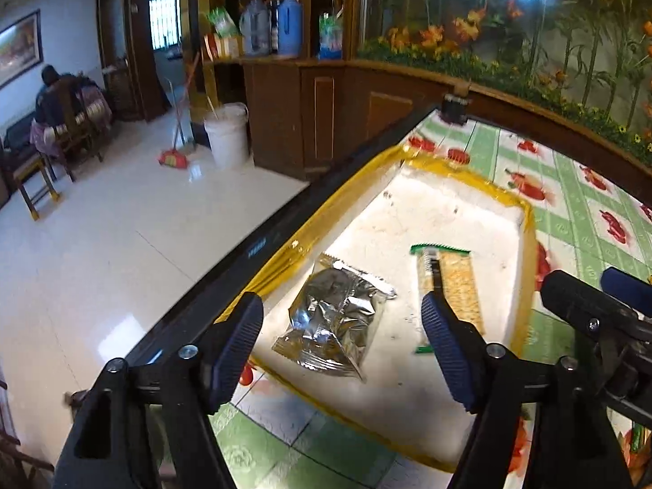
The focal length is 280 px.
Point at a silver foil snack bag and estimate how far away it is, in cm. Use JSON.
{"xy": [336, 312], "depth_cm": 18.5}
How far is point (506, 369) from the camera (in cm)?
6.1
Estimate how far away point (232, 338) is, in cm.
7.9
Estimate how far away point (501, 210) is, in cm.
30.0
